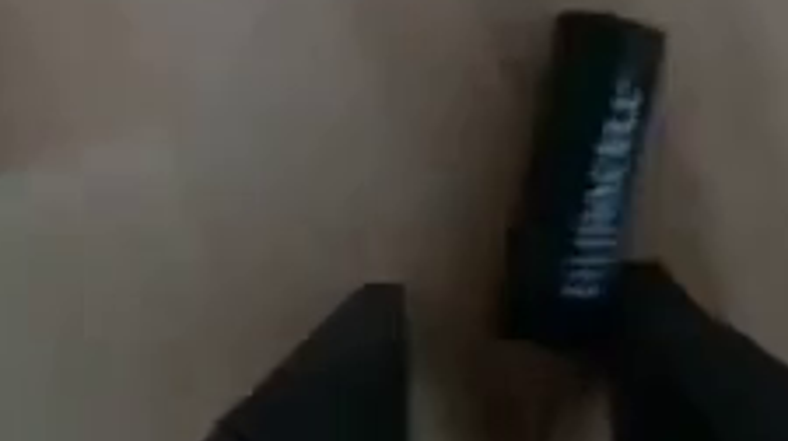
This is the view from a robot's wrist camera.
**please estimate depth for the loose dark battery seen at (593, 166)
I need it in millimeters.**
I'd say 86 millimeters.

